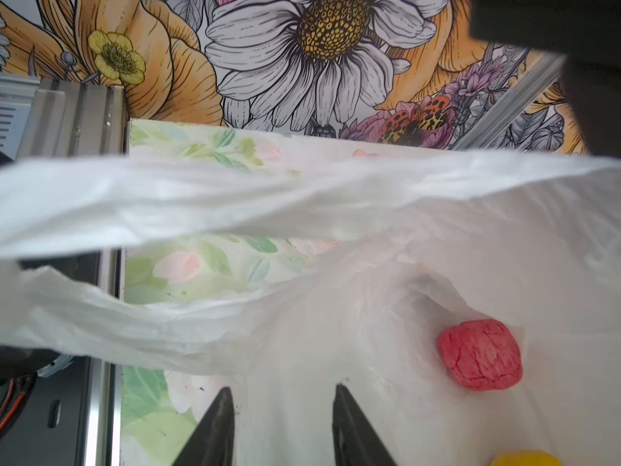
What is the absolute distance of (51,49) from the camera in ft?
0.940

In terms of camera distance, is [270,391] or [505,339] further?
[505,339]

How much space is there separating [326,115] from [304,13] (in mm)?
157

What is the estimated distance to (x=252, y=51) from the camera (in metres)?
0.363

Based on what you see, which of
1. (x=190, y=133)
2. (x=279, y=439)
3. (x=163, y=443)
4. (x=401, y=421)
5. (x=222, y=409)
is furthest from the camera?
(x=190, y=133)

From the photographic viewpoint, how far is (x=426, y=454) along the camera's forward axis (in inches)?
9.48

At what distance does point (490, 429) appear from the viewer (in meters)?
0.281

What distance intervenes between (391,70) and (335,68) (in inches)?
4.02

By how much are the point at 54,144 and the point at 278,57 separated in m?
0.294

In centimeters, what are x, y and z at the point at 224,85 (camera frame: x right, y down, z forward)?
(-12.7, -19.8, 38.4)

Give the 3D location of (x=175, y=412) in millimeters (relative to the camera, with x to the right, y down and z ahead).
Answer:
(-102, 126, 186)

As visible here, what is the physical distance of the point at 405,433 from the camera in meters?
0.243

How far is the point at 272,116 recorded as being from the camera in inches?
17.82

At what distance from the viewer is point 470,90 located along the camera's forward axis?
21.98 inches

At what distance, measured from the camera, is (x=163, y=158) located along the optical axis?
30.9 cm

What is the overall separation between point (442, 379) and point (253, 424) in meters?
0.199

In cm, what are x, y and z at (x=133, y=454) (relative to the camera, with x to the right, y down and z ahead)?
(-12.3, 14.3, 16.7)

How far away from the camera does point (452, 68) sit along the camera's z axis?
0.505 m

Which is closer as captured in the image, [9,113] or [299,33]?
[9,113]

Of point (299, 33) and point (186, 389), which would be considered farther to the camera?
point (299, 33)

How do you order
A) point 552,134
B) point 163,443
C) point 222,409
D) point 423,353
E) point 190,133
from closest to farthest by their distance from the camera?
point 222,409 → point 163,443 → point 423,353 → point 190,133 → point 552,134

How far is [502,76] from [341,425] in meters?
0.671

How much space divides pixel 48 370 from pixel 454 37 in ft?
2.043
